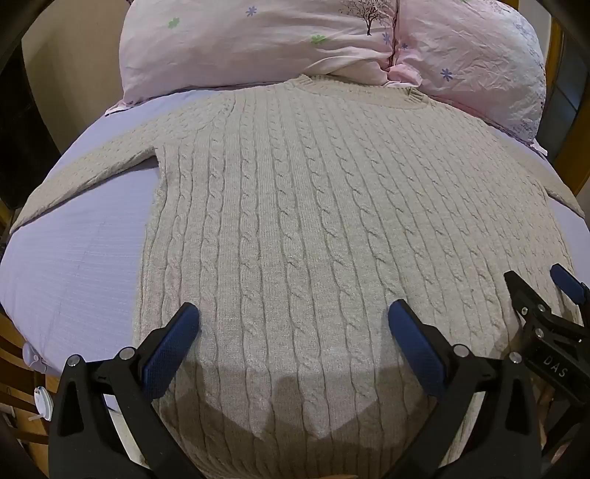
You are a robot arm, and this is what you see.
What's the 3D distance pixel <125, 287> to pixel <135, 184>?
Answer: 10.7 centimeters
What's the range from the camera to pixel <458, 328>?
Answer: 9.6 centimeters
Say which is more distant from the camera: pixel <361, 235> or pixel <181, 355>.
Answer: Pixel <361, 235>
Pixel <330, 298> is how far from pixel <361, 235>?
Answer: 4.4 centimeters
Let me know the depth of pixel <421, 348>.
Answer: 7.0 centimeters
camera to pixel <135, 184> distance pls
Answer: 16.9 centimeters
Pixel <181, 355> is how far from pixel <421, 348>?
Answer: 9.9 centimeters
